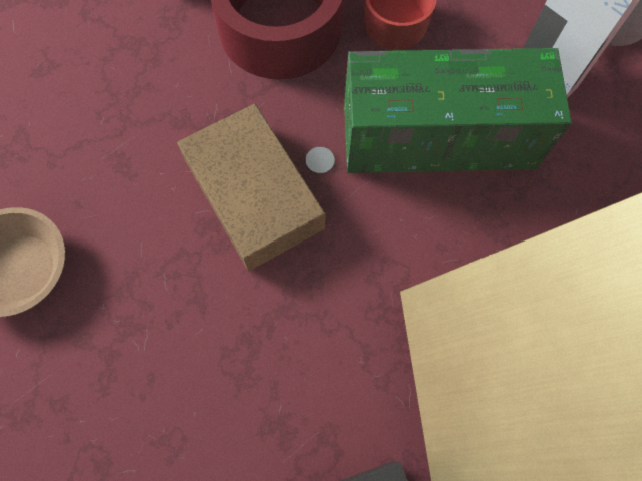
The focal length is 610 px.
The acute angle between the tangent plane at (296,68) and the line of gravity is 0°.
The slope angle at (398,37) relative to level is 86°.
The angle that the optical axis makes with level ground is 71°.
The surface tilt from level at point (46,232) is 57°.
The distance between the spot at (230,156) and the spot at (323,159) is 7 cm.
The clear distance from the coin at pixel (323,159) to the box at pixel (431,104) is 1 cm.
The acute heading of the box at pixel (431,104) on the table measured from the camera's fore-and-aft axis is 87°.
